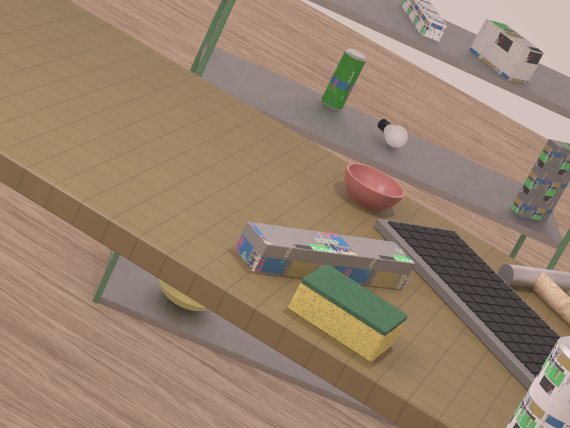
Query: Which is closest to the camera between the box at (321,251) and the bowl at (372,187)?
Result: the box
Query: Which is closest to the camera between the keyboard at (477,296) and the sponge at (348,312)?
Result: the sponge
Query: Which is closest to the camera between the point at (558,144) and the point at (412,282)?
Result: the point at (412,282)
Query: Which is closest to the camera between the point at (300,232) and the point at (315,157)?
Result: the point at (300,232)
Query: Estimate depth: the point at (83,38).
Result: 2.05 m
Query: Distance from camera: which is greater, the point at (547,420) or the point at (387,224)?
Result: the point at (387,224)
